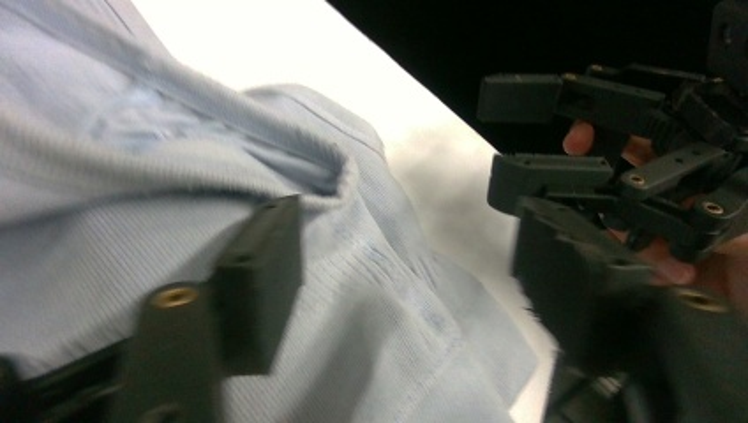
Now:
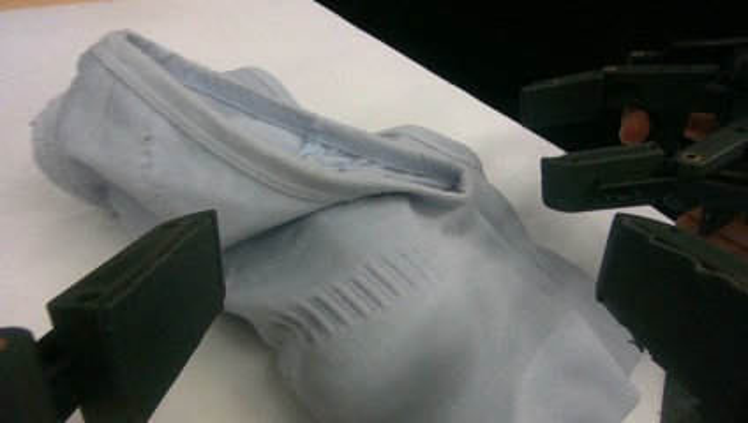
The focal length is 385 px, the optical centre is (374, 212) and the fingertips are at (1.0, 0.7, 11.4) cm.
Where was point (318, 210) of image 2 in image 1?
[91, 205]
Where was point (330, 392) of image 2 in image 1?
out of view
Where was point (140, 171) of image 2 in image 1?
out of view
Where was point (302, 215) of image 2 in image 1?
[61, 211]
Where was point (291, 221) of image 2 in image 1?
[44, 218]
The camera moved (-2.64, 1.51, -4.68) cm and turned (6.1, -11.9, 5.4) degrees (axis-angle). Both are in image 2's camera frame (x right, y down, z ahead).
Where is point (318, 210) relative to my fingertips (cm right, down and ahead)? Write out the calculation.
Match in image 1: (91, 205)
Lens distortion: small
Without the rotation = (91, 205) rotated by (-6.1, 11.9, -5.4) degrees = (200, 265)
Parallax in x = 200 - 318 = -118 px
Pixels from centre = 200 - 374 = -174 px
Depth = (focal length * move right - pixels from centre * move ahead) / parallax = (385 * (-2.64) - (-174) * (-4.68)) / (-118) = (-1016.4 - 814.32) / (-118) = -1830.72 / (-118) = 15.5 cm
Right of the camera = (x - centre x) * depth / focal length = (318 - 374) * 15.5 / 385 = -2.3 cm
Down from the camera = (y - centre y) * depth / focal length = (210 - 212) * 15.5 / 385 = -0.1 cm
From the fingertips = (right, down, depth) - fingertips = (-2.3, -0.1, 15.5) - (1.0, 0.7, 11.4) = (-3.3, -0.8, 4.1) cm
Between the fingers? no
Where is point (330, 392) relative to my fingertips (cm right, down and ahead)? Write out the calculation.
Match in image 1: out of view, so can't triangulate
Depth by eye ≈ 13.0 cm
Right of the camera = (x - centre x) * depth / focal length = (330 - 374) * 13.0 / 385 = -1.5 cm
Down from the camera = (y - centre y) * depth / focal length = (392 - 212) * 13.0 / 385 = 6.1 cm
From the fingertips = (right, down, depth) - fingertips = (-1.5, 6.1, 13.0) - (1.0, 0.7, 11.4) = (-2.5, 5.4, 1.6) cm
Between the fingers? no
